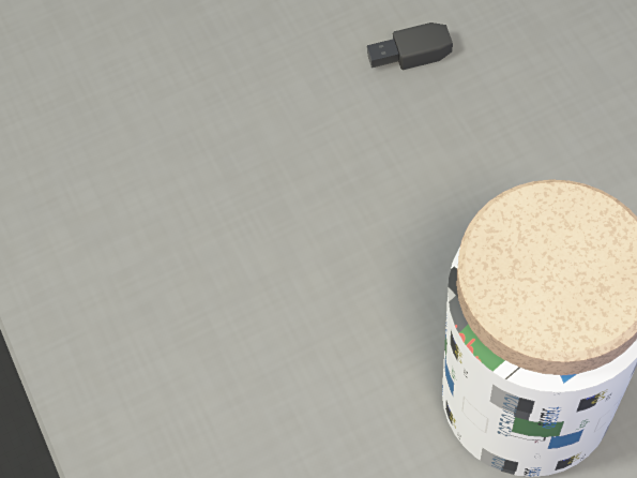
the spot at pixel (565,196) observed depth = 36cm
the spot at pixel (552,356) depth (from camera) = 34cm
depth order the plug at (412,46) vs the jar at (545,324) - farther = the plug
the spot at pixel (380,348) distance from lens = 47cm
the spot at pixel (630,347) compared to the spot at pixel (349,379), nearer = the spot at pixel (630,347)
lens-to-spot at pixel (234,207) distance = 50cm
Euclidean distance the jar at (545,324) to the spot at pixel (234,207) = 19cm
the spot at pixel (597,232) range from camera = 35cm
